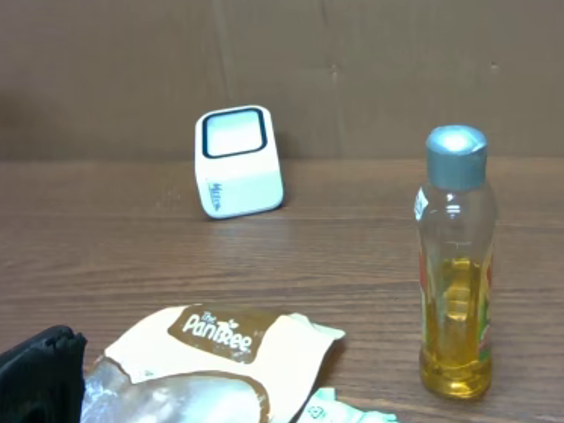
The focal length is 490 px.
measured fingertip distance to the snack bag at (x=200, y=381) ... 24.7 centimeters
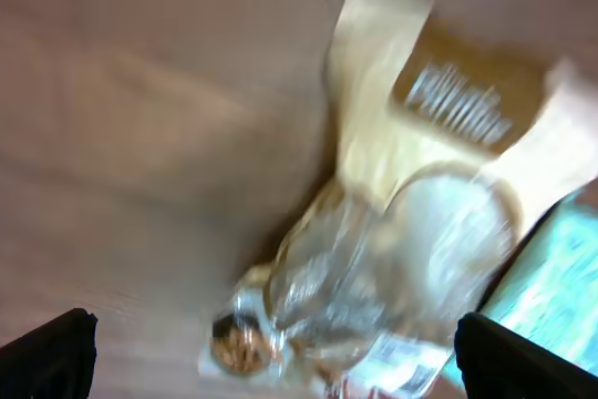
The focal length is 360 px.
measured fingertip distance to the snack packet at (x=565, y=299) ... 17.5 centimeters
